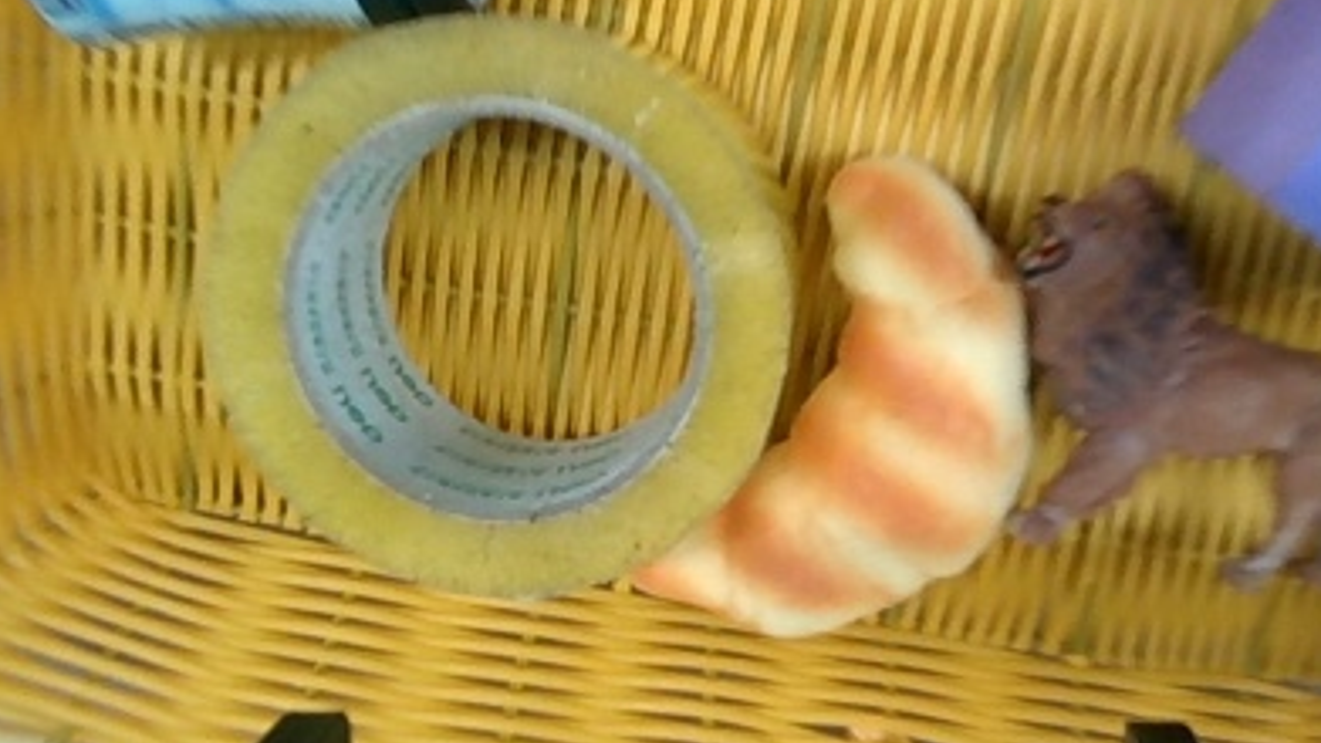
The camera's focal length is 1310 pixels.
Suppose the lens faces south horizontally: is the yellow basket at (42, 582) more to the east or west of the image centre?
East.
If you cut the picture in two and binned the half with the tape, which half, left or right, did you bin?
Left.
